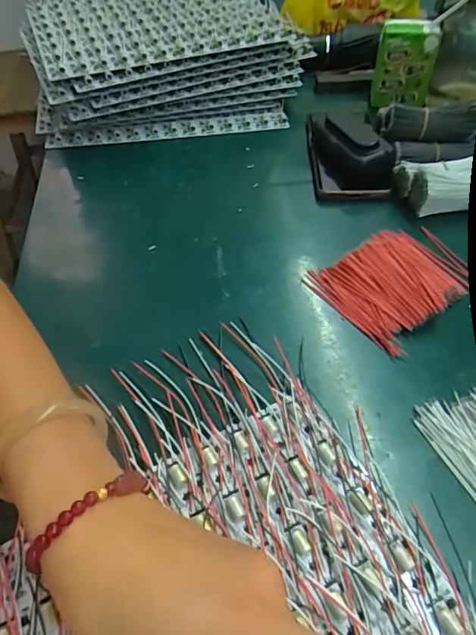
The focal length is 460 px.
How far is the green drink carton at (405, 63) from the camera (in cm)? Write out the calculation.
Edge pixels: (413, 19), (398, 103)
Real span: about 10.3 cm
Span in the image = sqrt((413 - 398)^2 + (103 - 19)^2) = 85 px
Distance = focal length * real span / span in the image = 460 * 10.3 / 85 = 55.7 cm
